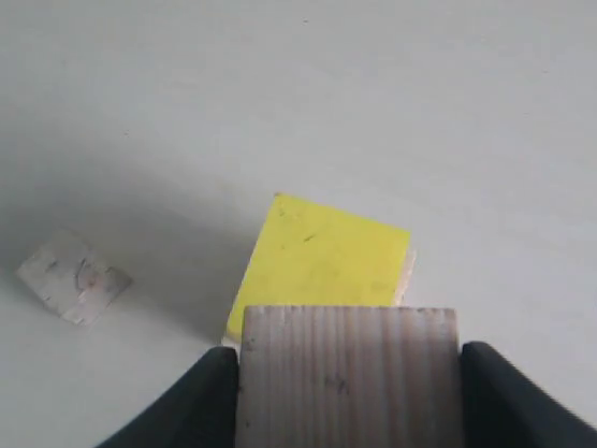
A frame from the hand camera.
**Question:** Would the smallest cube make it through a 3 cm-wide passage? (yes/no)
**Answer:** No.

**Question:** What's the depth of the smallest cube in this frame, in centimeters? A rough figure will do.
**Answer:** 31

